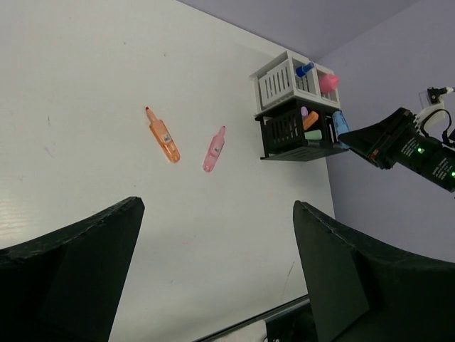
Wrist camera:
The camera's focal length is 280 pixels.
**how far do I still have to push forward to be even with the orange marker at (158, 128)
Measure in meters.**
0.309

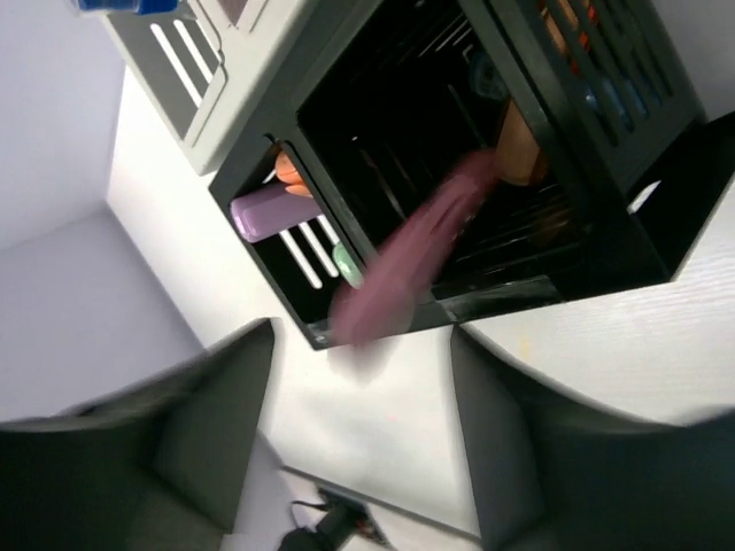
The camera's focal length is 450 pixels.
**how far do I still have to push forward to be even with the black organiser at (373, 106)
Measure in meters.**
0.083

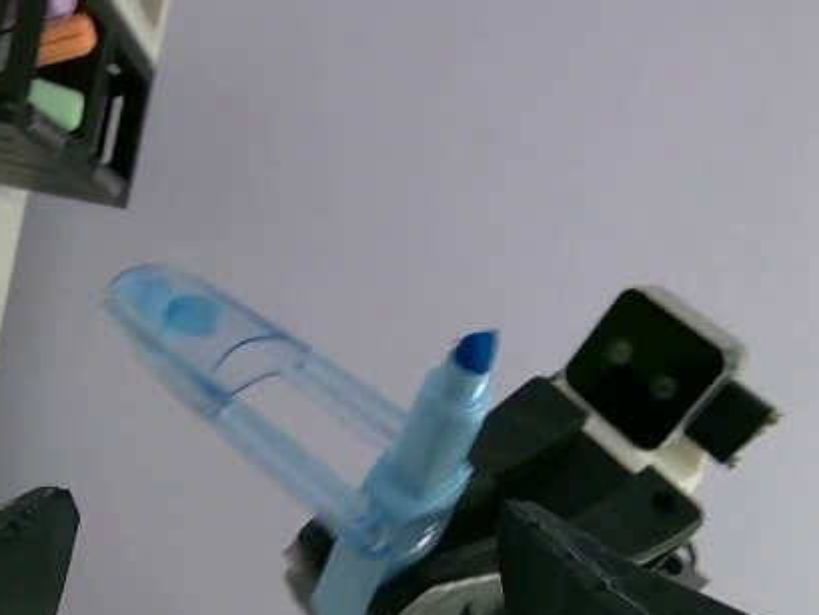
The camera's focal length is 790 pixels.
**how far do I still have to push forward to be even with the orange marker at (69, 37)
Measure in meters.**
0.390

